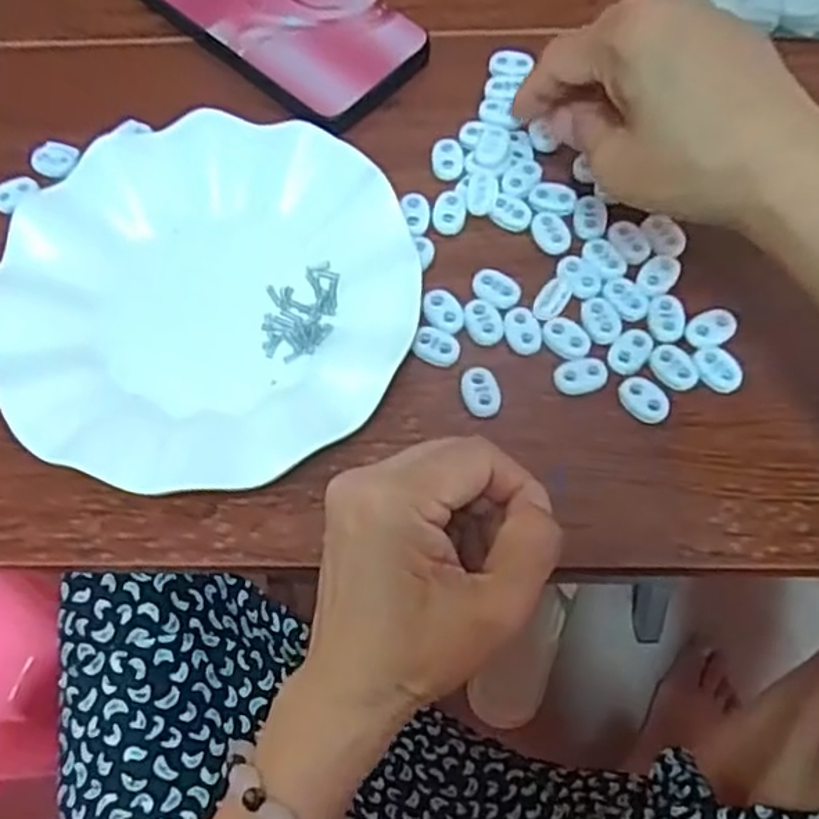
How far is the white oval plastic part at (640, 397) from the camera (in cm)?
35.7
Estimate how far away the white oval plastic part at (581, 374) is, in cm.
36.1
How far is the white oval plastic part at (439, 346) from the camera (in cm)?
36.9
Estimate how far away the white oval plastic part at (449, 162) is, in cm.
40.5
